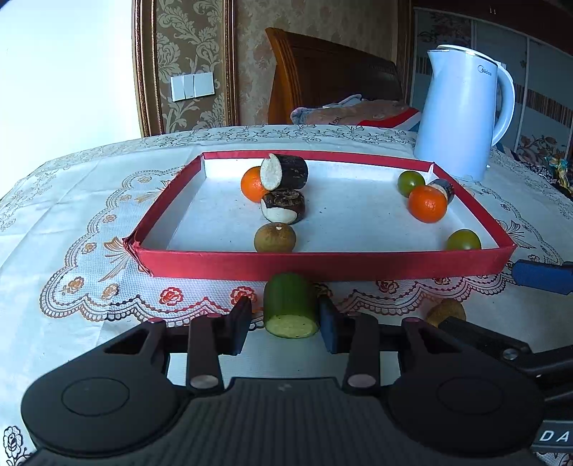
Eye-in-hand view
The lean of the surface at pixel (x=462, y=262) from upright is 9°.
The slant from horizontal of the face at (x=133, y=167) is 0°.
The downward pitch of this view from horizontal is 36°.
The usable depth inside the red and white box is 31 millimetres.
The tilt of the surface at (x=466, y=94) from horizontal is 86°.
